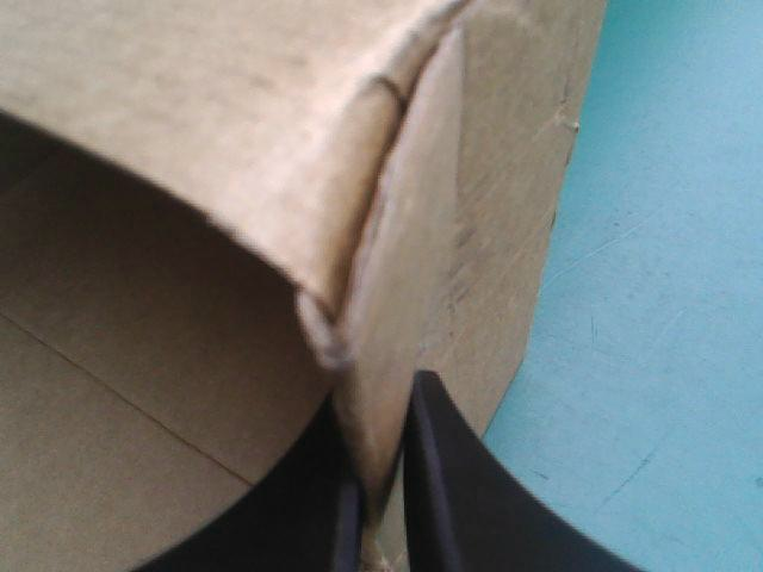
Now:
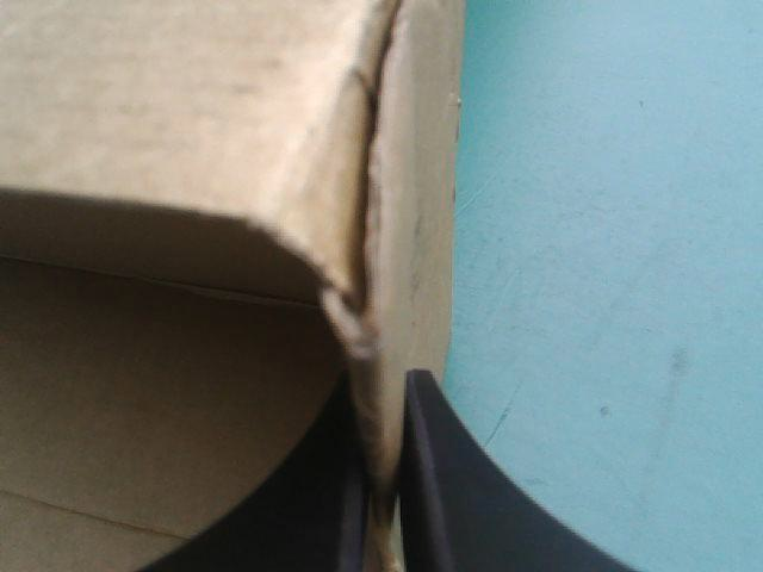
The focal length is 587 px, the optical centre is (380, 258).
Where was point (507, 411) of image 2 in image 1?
[650, 457]
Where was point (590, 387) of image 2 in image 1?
[749, 453]
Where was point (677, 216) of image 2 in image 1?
out of view
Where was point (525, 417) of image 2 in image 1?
[670, 468]
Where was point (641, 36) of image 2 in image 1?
out of view
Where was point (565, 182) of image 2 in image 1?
[747, 227]
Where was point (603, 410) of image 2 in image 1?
[758, 481]
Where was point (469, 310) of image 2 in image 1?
[621, 341]
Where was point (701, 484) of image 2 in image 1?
out of view
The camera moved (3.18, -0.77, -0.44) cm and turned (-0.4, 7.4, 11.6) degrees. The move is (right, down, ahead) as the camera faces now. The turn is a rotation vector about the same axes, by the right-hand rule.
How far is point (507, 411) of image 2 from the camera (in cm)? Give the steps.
In image 1: (650, 457)
Lens distortion: small
With the camera's turn undone = (650, 457) rotated by (0.4, -7.4, -11.6) degrees = (594, 394)
Shift in x = 594 − 507 = 87 px
Pixels from centre = 594 − 380 = 214 px
Depth = (focal length × move right − pixels from centre × move ahead) / shift = (587 × 3.18 − 214 × (-0.44)) / 87 = (1866.66 − (-94.16)) / 87 = 1960.82 / 87 = 22.5 cm
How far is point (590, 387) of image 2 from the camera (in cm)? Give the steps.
In image 1: (749, 453)
Lens distortion: small
With the camera's turn undone = (749, 453) rotated by (0.4, -7.4, -11.6) degrees = (679, 370)
Shift in x = 679 − 590 = 89 px
Pixels from centre = 679 − 380 = 299 px
Depth = (focal length × move right − pixels from centre × move ahead) / shift = (587 × 3.18 − 299 × (-0.44)) / 89 = (1866.66 − (-131.56)) / 89 = 1998.22 / 89 = 22.5 cm
